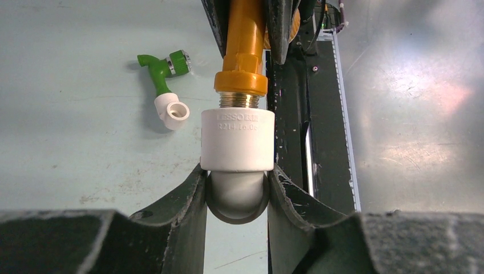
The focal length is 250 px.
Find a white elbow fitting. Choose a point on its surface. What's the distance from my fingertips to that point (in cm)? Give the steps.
Where the fingertips would meet: pixel (239, 166), depth ≈ 14.9 cm
White elbow fitting: pixel (173, 111), depth ≈ 37.2 cm
Ahead = object depth − fingertip depth = 37.2 − 14.9 = 22.3 cm
Right of the fingertips ≈ -10.4 cm
Down from the fingertips ≈ -5.8 cm
Distance = √(ahead² + right² + down²) = √(22.3² + (-10.4)² + (-5.8)²) = 25.3 cm
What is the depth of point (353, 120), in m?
0.425
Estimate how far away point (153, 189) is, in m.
0.362
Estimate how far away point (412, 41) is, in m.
0.500
